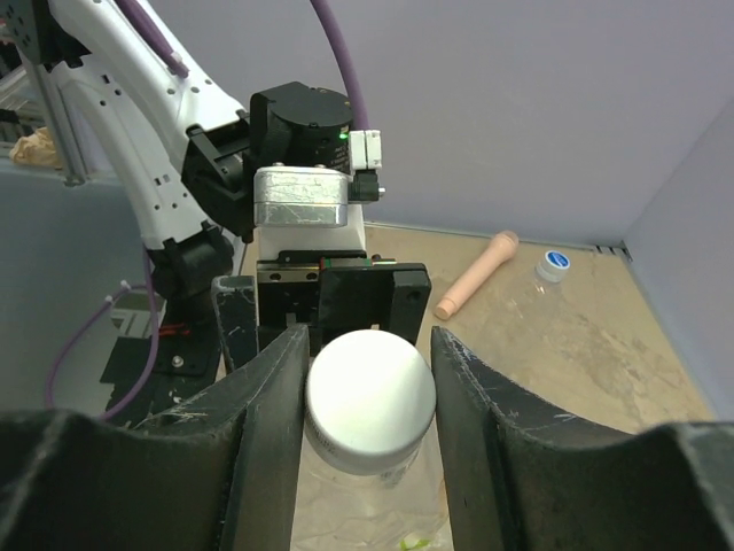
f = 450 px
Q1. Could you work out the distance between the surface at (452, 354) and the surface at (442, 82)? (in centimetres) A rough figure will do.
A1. 66

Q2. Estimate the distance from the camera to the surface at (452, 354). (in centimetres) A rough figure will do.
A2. 12

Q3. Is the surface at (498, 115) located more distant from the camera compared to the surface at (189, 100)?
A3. yep

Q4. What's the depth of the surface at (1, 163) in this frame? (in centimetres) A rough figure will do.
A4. 75

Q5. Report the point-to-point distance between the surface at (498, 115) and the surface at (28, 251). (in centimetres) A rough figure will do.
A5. 74

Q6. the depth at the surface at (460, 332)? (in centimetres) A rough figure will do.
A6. 68

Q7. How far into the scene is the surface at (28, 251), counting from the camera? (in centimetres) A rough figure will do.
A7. 64

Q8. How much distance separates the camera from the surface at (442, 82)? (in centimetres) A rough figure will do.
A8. 69

